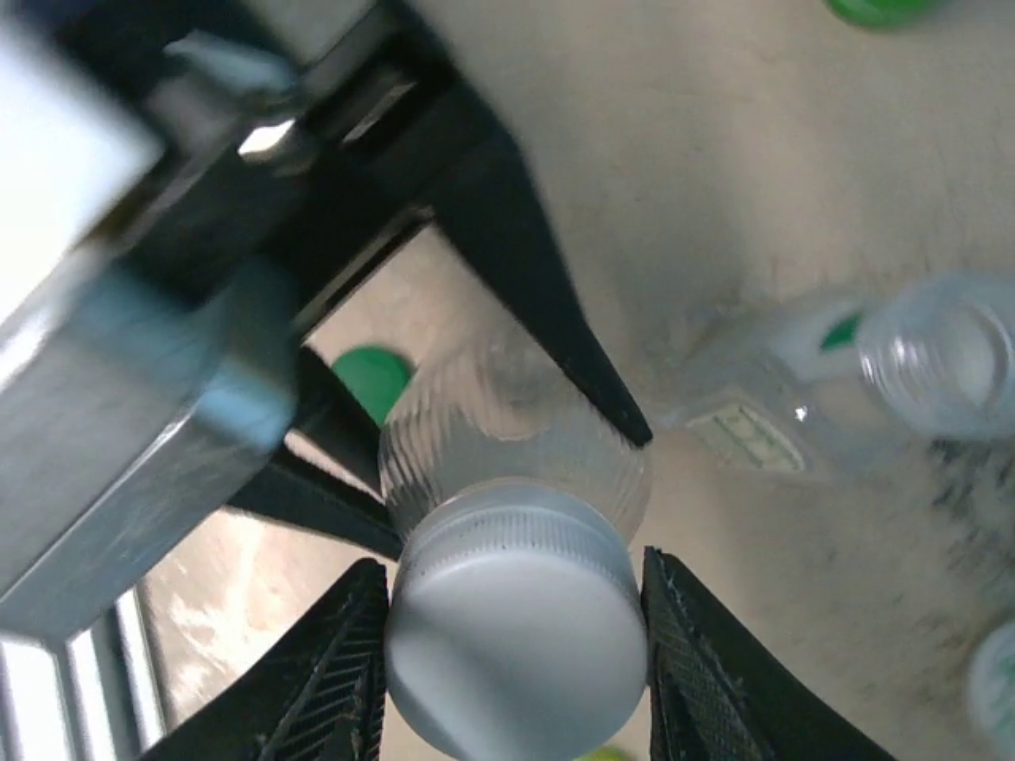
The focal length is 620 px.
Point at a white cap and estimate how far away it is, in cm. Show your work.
Location: (516, 646)
Opposite edges: (389, 622), (643, 622)
Size in pixels = 643 − 389 = 254 px
Actual size ≈ 3.7 cm
Depth = focal length × actual size / size in pixels = 620 × 3.7 / 254 = 9.0 cm
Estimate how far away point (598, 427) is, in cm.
13.9
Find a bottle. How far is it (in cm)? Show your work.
Location: (516, 495)
Opposite edges: (406, 544), (627, 544)
Size in pixels = 627 − 406 = 221 px
Actual size ≈ 3.5 cm
Depth = focal length × actual size / size in pixels = 620 × 3.5 / 221 = 9.8 cm
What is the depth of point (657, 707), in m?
0.087
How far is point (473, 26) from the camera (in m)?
0.322
